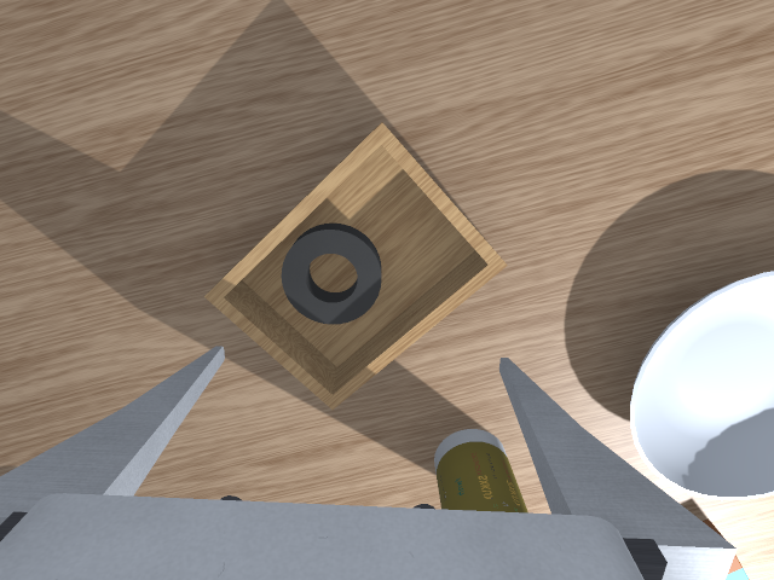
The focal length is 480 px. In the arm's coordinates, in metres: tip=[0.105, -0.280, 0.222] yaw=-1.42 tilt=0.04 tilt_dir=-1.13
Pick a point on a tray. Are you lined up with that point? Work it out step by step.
Tray: at (405, 251)
Where the gripper would land: (369, 257)
Gap right in the image: about 0.022 m
Gap up in the image: about 0.000 m
Image right, in the arm's axes = (cos(yaw), sin(yaw)) = (cos(-1.42), sin(-1.42)) = (0.150, -0.989)
Image up, in the arm's axes = (-sin(yaw), cos(yaw)) = (0.989, 0.150)
Move = gap right * image right + gap up * image up = 0.022 * (0.150, -0.989) + 0.000 * (0.989, 0.150) = (0.003, -0.022) m
New position = tip + move = (0.105, -0.280) + (0.003, -0.022) = (0.108, -0.302) m
Distance to move = sqrt(0.003^2 + (-0.022)^2) = 0.022 m
Lined up (within 0.02 m)? 0.022 >= 0.02, so no
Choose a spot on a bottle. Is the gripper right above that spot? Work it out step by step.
Bottle: at (475, 474)
Where the gripper would land: (369, 257)
Gap right in the image: about 0.073 m
Gap up in the image: about -0.138 m
Image right, in the arm's axes = (cos(yaw), sin(yaw)) = (cos(-1.42), sin(-1.42)) = (0.150, -0.989)
Image up, in the arm's axes = (-sin(yaw), cos(yaw)) = (0.989, 0.150)
Move = gap right * image right + gap up * image up = 0.073 * (0.150, -0.989) + (-0.138) * (0.989, 0.150) = (-0.126, -0.093) m
New position = tip + move = (0.105, -0.280) + (-0.126, -0.093) = (-0.021, -0.373) m
Distance to move = sqrt((-0.126)^2 + (-0.093)^2) = 0.157 m
Lined up (within 0.02 m)? 0.157 >= 0.02, so no
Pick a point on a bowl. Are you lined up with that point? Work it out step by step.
Bowl: at (711, 395)
Where the gripper would land: (369, 257)
Gap right in the image: about 0.250 m
Gap up in the image: about -0.101 m
Image right, in the arm's axes = (cos(yaw), sin(yaw)) = (cos(-1.42), sin(-1.42)) = (0.150, -0.989)
Image up, in the arm's axes = (-sin(yaw), cos(yaw)) = (0.989, 0.150)
Move = gap right * image right + gap up * image up = 0.250 * (0.150, -0.989) + (-0.101) * (0.989, 0.150) = (-0.062, -0.262) m
New position = tip + move = (0.105, -0.280) + (-0.062, -0.262) = (0.043, -0.542) m
Distance to move = sqrt((-0.062)^2 + (-0.262)^2) = 0.269 m
Lined up (within 0.02 m)? 0.269 >= 0.02, so no
